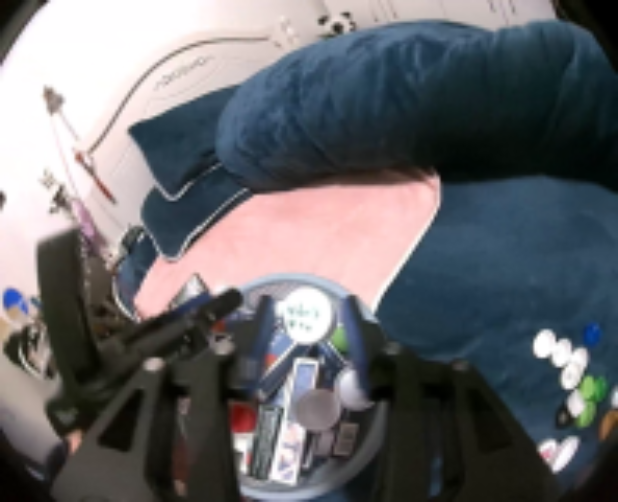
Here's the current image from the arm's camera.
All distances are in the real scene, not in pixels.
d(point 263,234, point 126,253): 24.7 inches
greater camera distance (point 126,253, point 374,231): Point 126,253
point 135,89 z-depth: 25.2 inches
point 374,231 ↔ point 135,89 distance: 42.2 inches
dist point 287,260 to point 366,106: 12.0 inches
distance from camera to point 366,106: 13.8 inches
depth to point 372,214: 16.2 inches
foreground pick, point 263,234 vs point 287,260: Point 287,260
